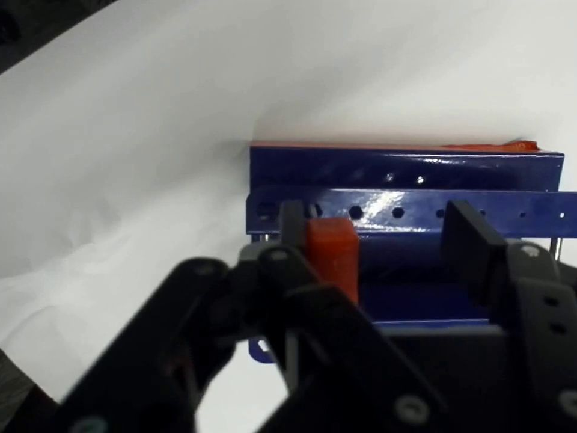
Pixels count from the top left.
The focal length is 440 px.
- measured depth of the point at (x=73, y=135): 0.27 m
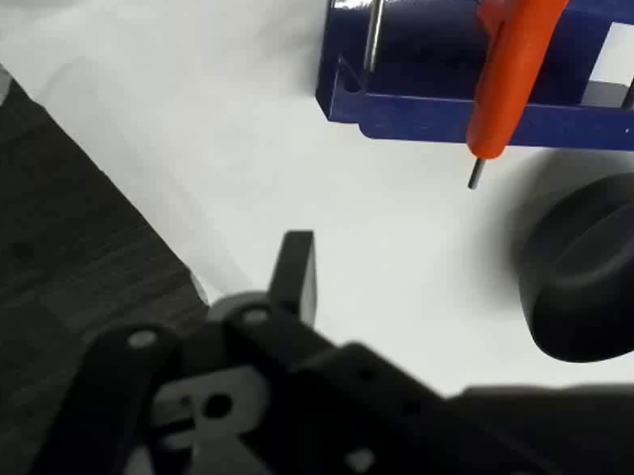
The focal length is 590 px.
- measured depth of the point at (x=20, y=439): 1.68 m
